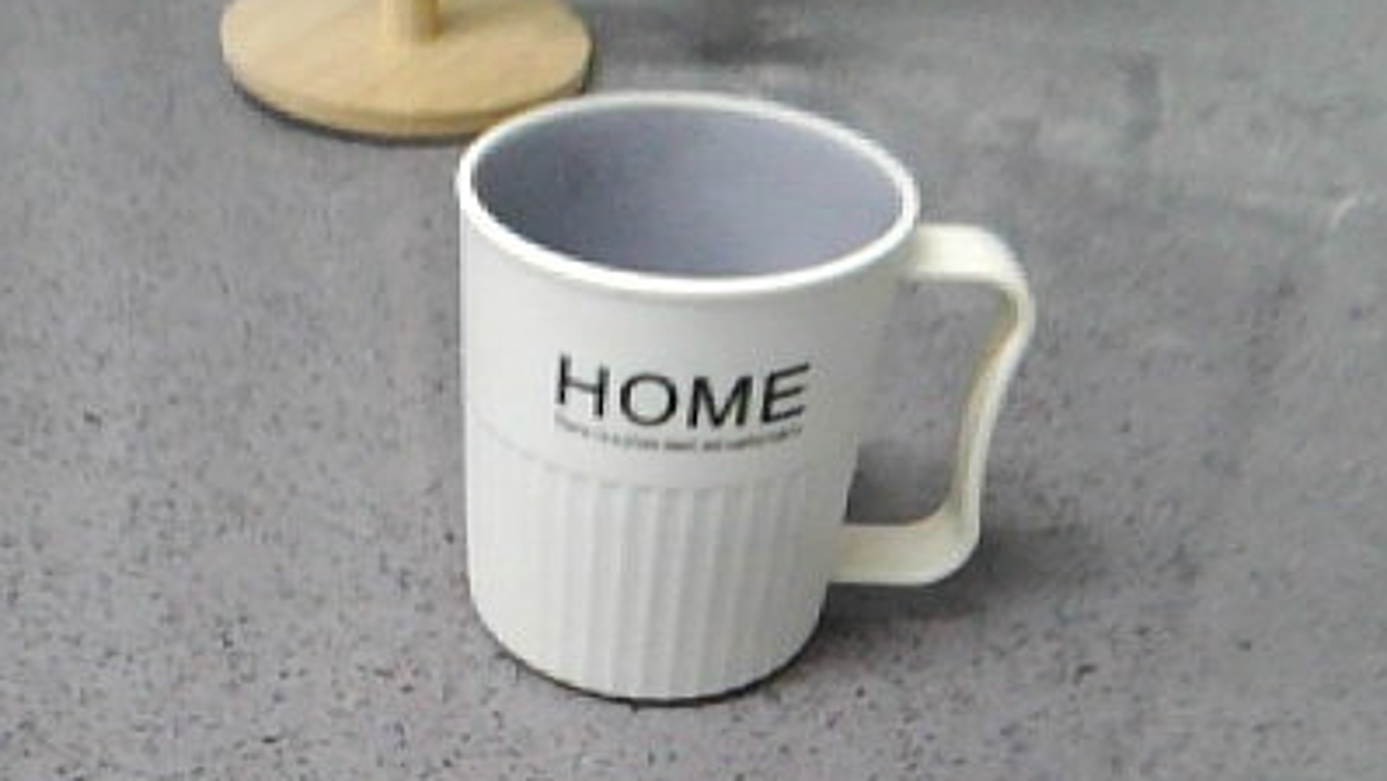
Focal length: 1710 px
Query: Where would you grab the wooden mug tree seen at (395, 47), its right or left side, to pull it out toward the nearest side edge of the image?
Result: Left.
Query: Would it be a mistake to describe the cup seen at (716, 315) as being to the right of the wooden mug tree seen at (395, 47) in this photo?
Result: No.
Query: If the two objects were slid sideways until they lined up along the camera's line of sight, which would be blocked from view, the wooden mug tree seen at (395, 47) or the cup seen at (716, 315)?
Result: The wooden mug tree.
